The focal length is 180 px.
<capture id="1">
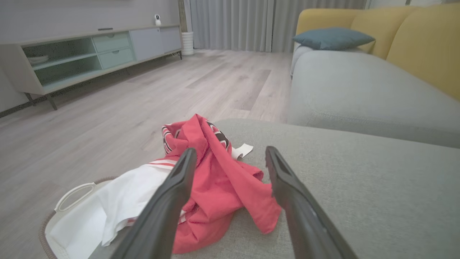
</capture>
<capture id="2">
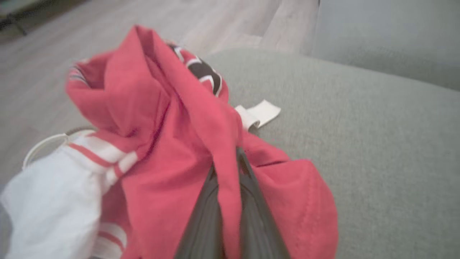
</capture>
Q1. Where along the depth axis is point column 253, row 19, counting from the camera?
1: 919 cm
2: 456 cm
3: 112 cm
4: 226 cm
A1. 3: 112 cm

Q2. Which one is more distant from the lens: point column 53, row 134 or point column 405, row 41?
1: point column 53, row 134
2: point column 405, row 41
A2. 1: point column 53, row 134

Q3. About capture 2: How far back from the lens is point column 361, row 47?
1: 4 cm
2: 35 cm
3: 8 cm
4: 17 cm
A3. 2: 35 cm

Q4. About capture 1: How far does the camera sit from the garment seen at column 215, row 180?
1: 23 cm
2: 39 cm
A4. 1: 23 cm

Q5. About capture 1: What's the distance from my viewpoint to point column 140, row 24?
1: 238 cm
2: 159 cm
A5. 1: 238 cm

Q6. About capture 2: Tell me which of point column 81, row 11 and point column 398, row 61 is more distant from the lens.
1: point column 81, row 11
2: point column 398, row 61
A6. 1: point column 81, row 11

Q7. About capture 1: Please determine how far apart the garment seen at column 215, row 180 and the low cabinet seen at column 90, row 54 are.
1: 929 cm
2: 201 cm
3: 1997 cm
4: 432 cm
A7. 2: 201 cm

